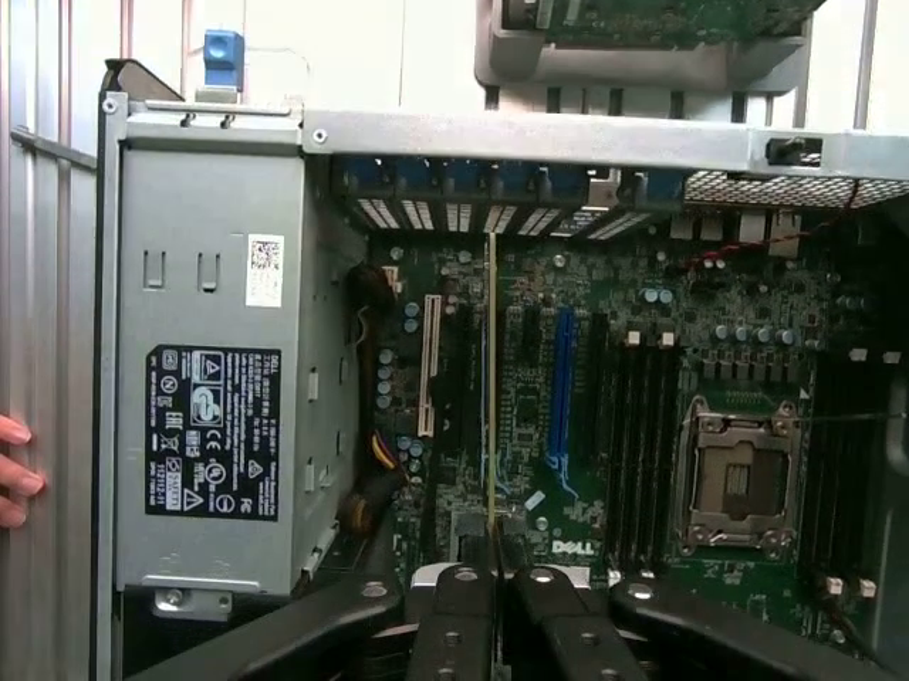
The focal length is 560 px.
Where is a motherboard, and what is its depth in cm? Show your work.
Position in the image: (671, 440)
Edge pixels: (375, 394), (868, 445)
Apparent size = √((868 - 375)² + (445 - 394)²) = 496 px
Actual size ≈ 31.0 cm
Depth = focal length × actual size / apparent size = 560 × 31.0 / 496 = 35.0 cm
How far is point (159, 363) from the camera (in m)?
0.203
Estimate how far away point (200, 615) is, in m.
0.208
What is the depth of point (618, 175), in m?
0.235
